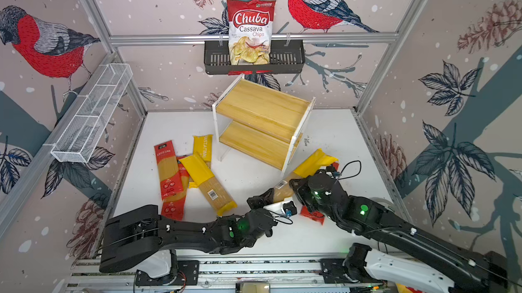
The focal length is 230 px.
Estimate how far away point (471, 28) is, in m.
0.649
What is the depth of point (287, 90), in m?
1.204
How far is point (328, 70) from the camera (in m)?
1.106
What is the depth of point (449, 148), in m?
0.726
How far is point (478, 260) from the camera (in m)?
0.425
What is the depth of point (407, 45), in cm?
93.4
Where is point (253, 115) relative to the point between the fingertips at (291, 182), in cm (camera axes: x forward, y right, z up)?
-0.2, -12.8, 22.3
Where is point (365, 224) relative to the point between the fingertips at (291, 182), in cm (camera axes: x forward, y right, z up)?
-25.9, 10.4, -3.2
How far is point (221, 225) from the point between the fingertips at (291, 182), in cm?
29.2
